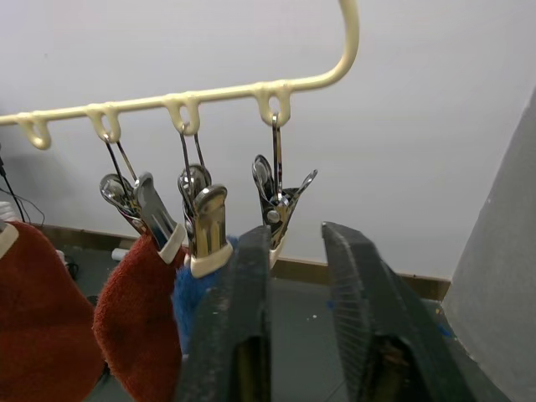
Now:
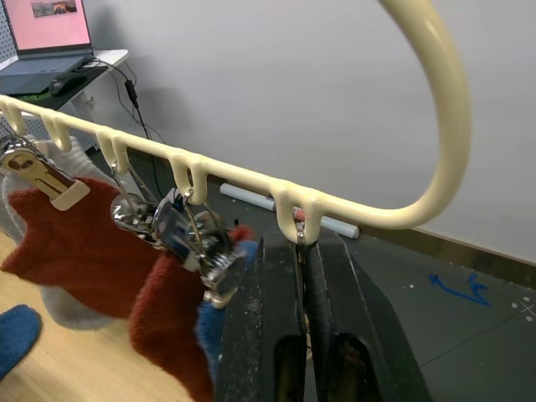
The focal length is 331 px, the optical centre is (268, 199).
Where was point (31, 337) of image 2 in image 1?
out of view
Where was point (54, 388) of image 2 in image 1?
out of view
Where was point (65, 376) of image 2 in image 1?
out of view
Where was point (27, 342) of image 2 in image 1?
out of view
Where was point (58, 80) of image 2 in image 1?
out of view
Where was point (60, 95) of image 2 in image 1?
out of view
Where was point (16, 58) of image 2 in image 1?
out of view
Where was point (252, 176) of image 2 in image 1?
moved
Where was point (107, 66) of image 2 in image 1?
out of view
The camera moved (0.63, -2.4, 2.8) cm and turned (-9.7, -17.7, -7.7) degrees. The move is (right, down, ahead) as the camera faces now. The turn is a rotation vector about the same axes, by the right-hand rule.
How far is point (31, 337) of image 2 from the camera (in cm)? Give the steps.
Match in image 1: out of view, so can't triangulate
Estimated depth ≈ 34.8 cm
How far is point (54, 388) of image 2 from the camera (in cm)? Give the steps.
Match in image 1: out of view, so can't triangulate
Estimated depth ≈ 31.4 cm
